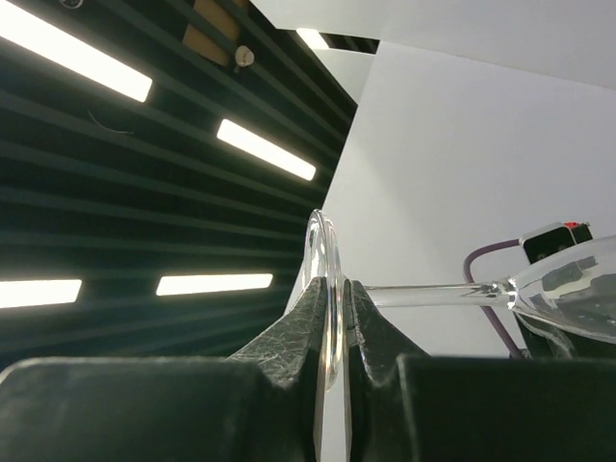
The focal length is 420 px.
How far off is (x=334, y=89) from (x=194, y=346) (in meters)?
1.944

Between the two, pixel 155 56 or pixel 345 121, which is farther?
pixel 345 121

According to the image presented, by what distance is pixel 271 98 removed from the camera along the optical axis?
2.374m

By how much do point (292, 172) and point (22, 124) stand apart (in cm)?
163.6

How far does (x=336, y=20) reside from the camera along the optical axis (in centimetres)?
88.1

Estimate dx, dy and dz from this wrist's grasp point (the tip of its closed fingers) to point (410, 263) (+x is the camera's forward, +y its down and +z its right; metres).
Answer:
(0.703, 0.049, 0.204)

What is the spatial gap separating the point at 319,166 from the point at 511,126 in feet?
7.862

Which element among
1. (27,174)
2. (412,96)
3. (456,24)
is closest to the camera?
(456,24)

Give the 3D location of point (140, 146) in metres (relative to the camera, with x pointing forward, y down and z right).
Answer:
(1.823, -0.356, -0.704)

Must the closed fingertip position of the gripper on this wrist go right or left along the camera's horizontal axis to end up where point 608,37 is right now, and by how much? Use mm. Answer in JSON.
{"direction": "right", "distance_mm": 434}

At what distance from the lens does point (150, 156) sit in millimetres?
1884

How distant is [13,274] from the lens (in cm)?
162.7

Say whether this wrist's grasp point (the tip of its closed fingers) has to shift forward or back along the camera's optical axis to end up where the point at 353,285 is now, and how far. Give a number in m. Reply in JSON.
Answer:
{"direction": "back", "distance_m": 0.018}

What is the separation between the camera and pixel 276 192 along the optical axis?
2.782 metres

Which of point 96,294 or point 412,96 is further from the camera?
point 96,294

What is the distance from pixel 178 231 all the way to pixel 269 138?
0.764 m

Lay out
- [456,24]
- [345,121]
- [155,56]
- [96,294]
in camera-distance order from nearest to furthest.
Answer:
1. [456,24]
2. [155,56]
3. [96,294]
4. [345,121]

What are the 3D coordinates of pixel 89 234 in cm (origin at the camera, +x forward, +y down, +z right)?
(180.1, 1.4, -89.7)

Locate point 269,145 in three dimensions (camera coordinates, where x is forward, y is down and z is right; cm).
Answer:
(252.7, -50.9, -22.1)

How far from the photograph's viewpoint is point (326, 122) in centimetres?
298.0

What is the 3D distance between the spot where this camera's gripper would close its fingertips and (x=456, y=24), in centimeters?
72.2

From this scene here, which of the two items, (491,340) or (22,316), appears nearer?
(491,340)

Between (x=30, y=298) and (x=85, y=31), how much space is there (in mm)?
1028

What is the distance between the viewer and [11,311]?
1.675 metres

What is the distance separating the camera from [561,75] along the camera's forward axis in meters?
0.732

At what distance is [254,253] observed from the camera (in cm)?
284.5

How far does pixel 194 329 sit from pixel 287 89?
1.565m
